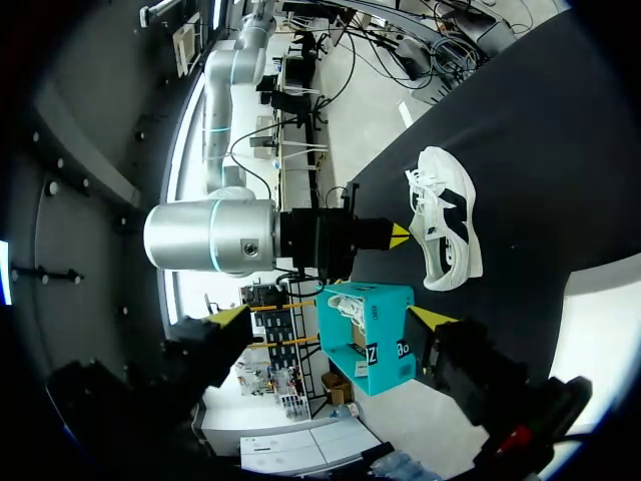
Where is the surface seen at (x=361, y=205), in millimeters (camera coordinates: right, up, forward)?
(132, 109, 766)

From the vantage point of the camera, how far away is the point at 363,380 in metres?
0.513

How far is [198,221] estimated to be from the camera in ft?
0.724

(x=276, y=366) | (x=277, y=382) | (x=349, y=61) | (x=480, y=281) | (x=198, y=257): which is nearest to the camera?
(x=198, y=257)

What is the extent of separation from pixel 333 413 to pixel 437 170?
11.485 feet

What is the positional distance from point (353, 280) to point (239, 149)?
338.5cm

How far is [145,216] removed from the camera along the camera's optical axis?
2402 mm

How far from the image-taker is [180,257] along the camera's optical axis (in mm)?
217

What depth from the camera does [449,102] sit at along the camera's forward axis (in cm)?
33.8

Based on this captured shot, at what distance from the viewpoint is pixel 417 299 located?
1.636 feet

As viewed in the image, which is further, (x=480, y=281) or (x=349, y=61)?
(x=349, y=61)

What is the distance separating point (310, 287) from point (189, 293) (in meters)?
1.959

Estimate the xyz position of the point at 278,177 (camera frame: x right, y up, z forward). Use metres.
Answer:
(-0.679, 0.844, 2.960)

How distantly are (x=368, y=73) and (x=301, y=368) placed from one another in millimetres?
3840

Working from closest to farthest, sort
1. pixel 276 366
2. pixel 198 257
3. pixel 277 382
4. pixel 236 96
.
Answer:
pixel 198 257, pixel 276 366, pixel 277 382, pixel 236 96

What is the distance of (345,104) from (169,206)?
2749mm

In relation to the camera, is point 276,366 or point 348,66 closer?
point 348,66

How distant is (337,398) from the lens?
2567mm

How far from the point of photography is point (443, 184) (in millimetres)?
335

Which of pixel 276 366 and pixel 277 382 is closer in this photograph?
pixel 276 366

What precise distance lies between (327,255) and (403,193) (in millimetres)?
389

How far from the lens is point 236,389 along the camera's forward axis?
8.739ft

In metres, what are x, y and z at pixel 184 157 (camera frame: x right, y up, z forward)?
(-2.483, 1.373, 2.941)
